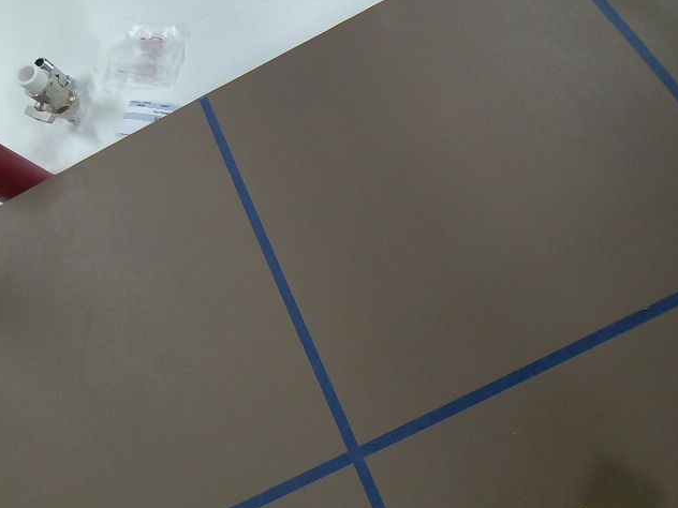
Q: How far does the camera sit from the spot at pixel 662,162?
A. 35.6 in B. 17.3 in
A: B. 17.3 in
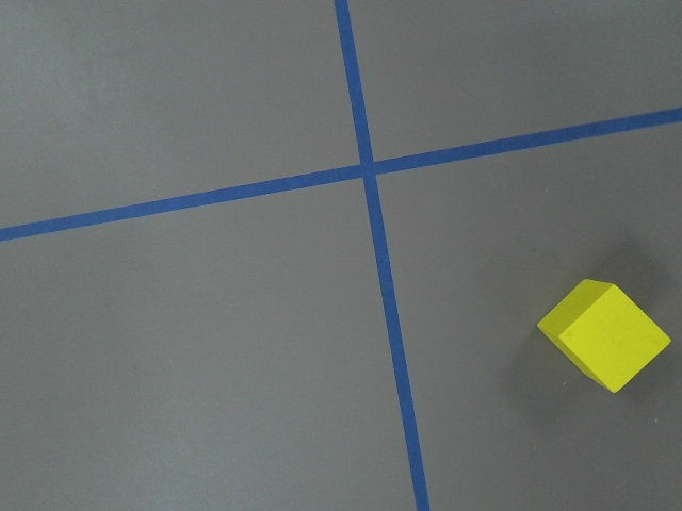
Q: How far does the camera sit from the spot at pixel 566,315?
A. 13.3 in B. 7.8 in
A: A. 13.3 in
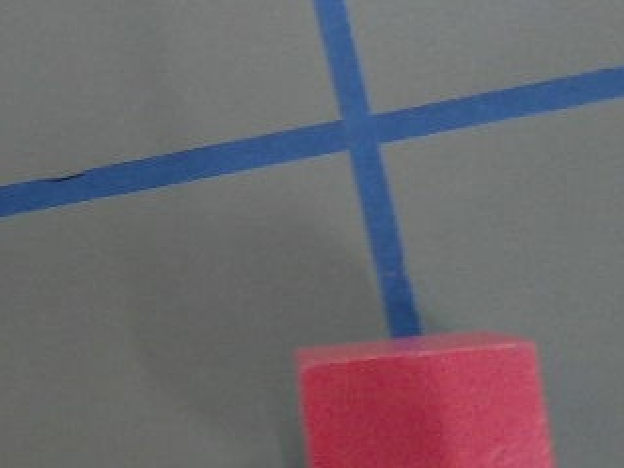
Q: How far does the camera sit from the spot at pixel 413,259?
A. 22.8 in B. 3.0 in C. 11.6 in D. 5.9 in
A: C. 11.6 in
